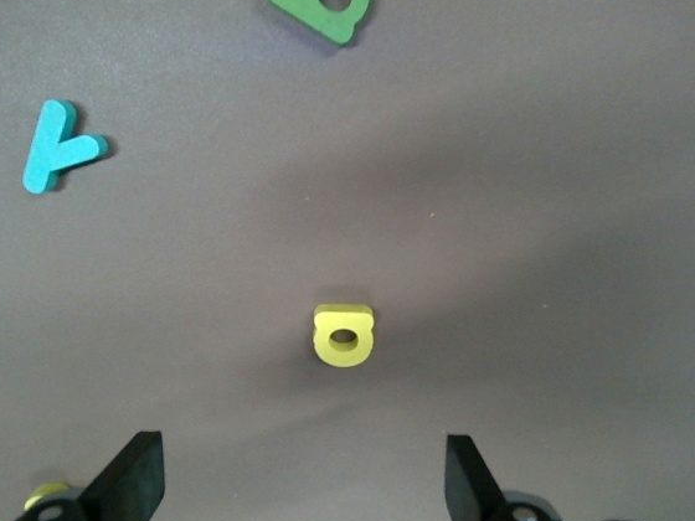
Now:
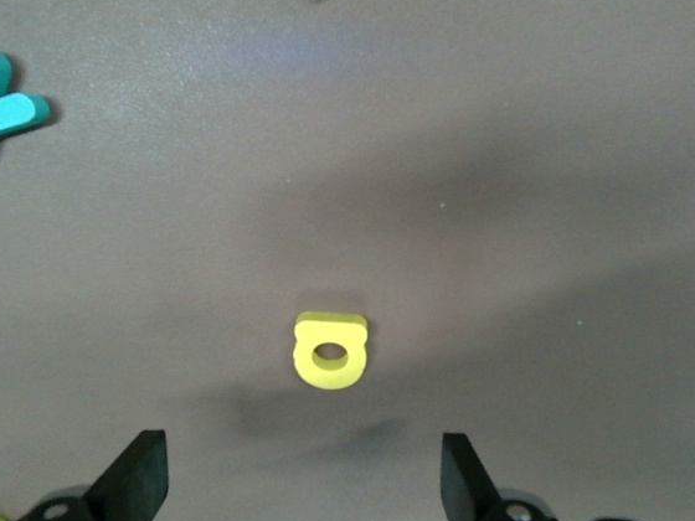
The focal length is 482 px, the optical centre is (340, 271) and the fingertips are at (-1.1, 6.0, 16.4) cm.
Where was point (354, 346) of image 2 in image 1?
[363, 331]
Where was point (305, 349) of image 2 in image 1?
[323, 335]
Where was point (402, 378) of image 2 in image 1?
[404, 355]
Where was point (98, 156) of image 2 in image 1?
[148, 182]
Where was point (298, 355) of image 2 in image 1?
[317, 340]
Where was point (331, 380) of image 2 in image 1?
[345, 359]
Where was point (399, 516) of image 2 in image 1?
[403, 470]
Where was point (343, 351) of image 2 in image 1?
[354, 336]
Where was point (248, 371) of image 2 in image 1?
[275, 354]
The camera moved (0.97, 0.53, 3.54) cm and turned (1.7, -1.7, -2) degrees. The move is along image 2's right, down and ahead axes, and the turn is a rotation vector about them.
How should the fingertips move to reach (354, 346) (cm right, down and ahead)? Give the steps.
In image 1: (363, 331)
Lens distortion: small
Corrected for the turn = (363, 331) rotated by (-1.7, 1.7, 2) degrees = (375, 347)
Shift in x = 375 - 354 = 21 px
Pixels from centre = 375 - 340 = 35 px
Depth = (focal length * move right - pixels from centre * move ahead) / shift = (482 * 0.97 - 35 * 3.54) / 21 = (467.54 - 123.9) / 21 = 343.64 / 21 = 16.4 cm
Right of the camera = (x - centre x) * depth / focal length = (354 - 340) * 16.4 / 482 = 0.5 cm
Down from the camera = (y - centre y) * depth / focal length = (346 - 271) * 16.4 / 482 = 2.6 cm
From the fingertips = (right, down, depth) - fingertips = (0.5, 2.6, 16.4) - (-1.1, 6.0, 16.4) = (1.6, -3.4, 0.0) cm
Is that point where the fingertips would close? no
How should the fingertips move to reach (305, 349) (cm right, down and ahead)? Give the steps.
In image 1: (323, 335)
Lens distortion: small
Corrected for the turn = (323, 335) rotated by (-1.7, 1.7, 2) degrees = (335, 349)
Shift in x = 335 - 305 = 30 px
Pixels from centre = 335 - 340 = -5 px
Depth = (focal length * move right - pixels from centre * move ahead) / shift = (482 * 0.97 - (-5) * 3.54) / 30 = (467.54 - (-17.7)) / 30 = 485.24 / 30 = 16.2 cm
Right of the camera = (x - centre x) * depth / focal length = (305 - 340) * 16.2 / 482 = -1.2 cm
Down from the camera = (y - centre y) * depth / focal length = (349 - 271) * 16.2 / 482 = 2.6 cm
From the fingertips = (right, down, depth) - fingertips = (-1.2, 2.6, 16.2) - (-1.1, 6.0, 16.4) = (-0.1, -3.4, -0.2) cm
Is that point where the fingertips would close? no
